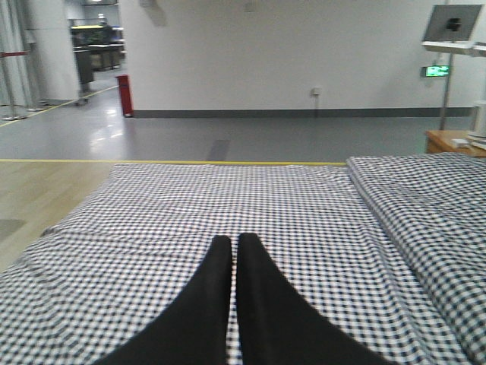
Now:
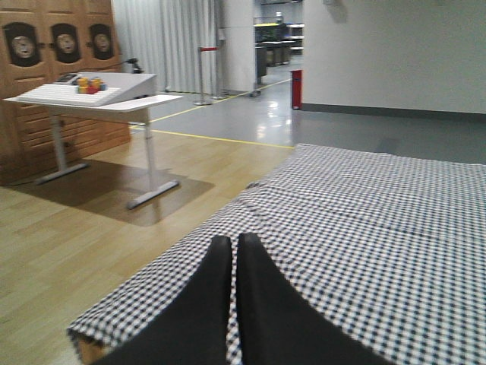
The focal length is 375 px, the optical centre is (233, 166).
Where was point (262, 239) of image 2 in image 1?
[44, 321]
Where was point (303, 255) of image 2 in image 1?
[100, 333]
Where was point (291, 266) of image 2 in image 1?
[79, 360]
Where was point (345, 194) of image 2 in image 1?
[163, 224]
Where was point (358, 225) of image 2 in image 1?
[175, 266]
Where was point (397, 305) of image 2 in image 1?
out of view
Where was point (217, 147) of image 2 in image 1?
[32, 172]
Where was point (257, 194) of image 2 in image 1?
[49, 246]
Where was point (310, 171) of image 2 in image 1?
[126, 199]
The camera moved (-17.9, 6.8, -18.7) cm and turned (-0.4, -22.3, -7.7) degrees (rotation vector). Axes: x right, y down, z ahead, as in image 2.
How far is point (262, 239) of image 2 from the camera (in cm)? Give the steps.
In image 1: (44, 321)
Lens distortion: small
Corrected for the turn = (44, 321) rotated by (0.4, 22.3, 7.7) degrees = (188, 286)
Shift in x = 188 - 262 = -74 px
Pixels from centre = 188 - 233 = -45 px
Depth = (focal length * move right - pixels from centre * move ahead) / shift = (375 * (-17.9) - (-45) * (-18.7)) / (-74) = (-6712.5 - 841.5) / (-74) = -7554 / (-74) = 102.1 cm
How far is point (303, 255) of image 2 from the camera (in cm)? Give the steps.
In image 1: (100, 333)
Lens distortion: small
Corrected for the turn = (100, 333) rotated by (0.4, 22.3, 7.7) degrees = (232, 310)
Shift in x = 232 - 303 = -71 px
Pixels from centre = 232 - 233 = -1 px
Depth = (focal length * move right - pixels from centre * move ahead) / shift = (375 * (-17.9) - (-1) * (-18.7)) / (-71) = (-6712.5 - 18.7) / (-71) = -6731.2 / (-71) = 94.8 cm
